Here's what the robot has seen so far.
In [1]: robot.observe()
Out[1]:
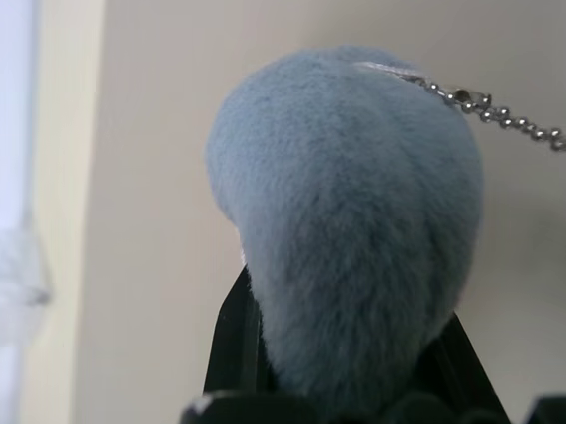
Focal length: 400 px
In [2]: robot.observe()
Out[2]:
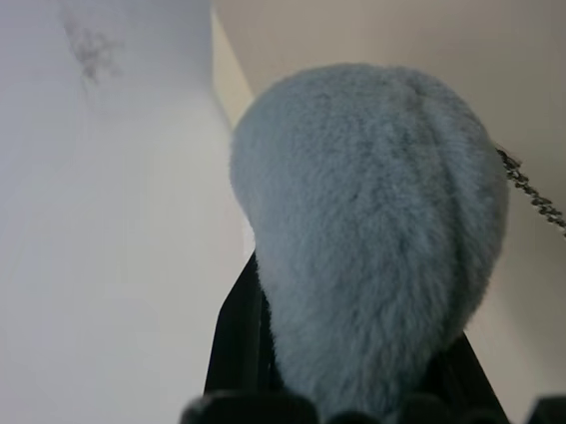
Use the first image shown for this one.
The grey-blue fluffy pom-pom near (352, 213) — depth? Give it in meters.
0.056 m.
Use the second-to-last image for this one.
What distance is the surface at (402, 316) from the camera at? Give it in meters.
0.058 m.
